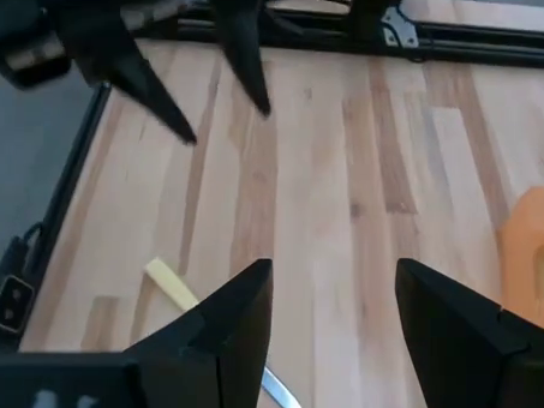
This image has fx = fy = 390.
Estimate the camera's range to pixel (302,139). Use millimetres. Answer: 521 millimetres
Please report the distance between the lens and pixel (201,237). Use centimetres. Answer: 44.0 centimetres
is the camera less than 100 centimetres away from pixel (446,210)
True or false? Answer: True
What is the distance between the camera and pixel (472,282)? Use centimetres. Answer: 41.8 centimetres
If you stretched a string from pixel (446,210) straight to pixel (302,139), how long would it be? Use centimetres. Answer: 20.5 centimetres
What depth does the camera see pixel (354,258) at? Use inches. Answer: 16.9 inches
